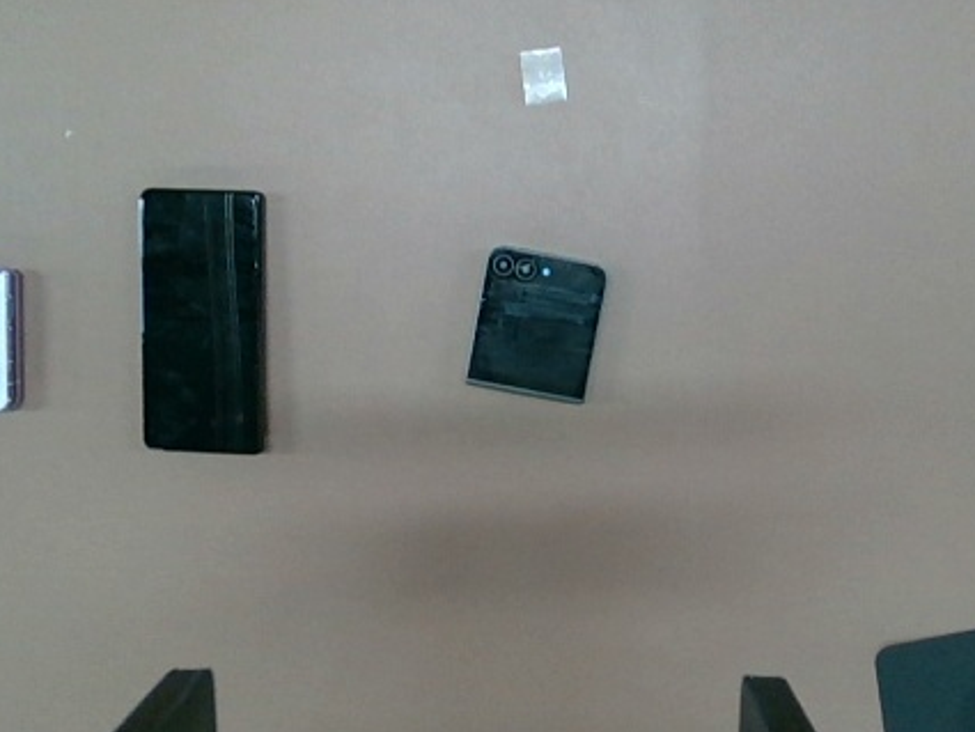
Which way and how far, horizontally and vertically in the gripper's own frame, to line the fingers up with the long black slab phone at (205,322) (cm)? left: 18.6 cm, then up: 5.2 cm
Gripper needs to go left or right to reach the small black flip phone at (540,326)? right
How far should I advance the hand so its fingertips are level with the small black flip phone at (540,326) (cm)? ~36.7 cm
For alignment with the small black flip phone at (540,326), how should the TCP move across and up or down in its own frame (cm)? right: 1.1 cm, then up: 4.9 cm
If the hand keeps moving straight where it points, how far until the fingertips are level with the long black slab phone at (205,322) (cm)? ~36.4 cm
